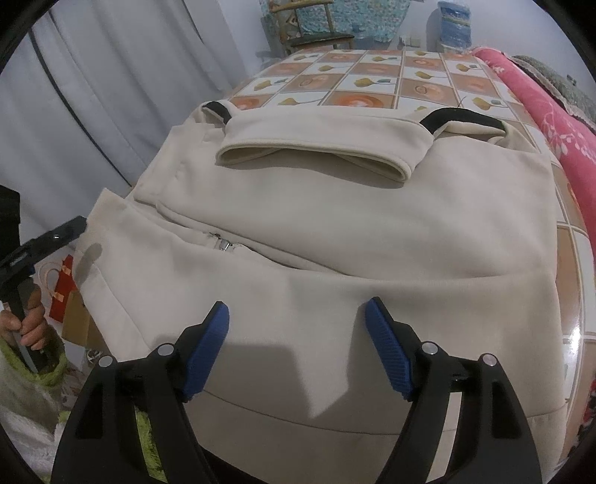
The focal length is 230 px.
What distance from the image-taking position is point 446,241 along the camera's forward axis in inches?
4.48

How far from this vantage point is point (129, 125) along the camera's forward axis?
0.98m

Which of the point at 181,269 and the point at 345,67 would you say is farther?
the point at 345,67

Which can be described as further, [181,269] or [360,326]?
[181,269]

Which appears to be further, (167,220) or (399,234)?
(167,220)

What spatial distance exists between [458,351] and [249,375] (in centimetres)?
11.9

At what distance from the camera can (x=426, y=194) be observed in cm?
13.6

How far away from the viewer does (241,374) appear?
0.12 meters

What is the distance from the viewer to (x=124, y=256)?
200 millimetres

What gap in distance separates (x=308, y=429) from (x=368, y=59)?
0.61 m

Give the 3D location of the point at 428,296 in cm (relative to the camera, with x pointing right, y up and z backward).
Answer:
(7.0, -2.7, -10.5)

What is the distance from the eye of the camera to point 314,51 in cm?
46.9

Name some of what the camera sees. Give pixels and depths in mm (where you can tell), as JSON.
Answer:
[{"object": "large cream zip-up garment", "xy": [354, 223], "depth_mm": 142}, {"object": "pink blanket", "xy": [551, 112]}, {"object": "bed sheet", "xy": [373, 82], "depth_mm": 292}]

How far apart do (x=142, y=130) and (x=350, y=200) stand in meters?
1.53

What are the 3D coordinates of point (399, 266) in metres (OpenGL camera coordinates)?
(0.060, -0.012, -0.124)

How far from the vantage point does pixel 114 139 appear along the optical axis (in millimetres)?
939

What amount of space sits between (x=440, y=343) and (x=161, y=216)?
259mm

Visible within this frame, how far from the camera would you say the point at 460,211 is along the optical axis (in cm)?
11.9
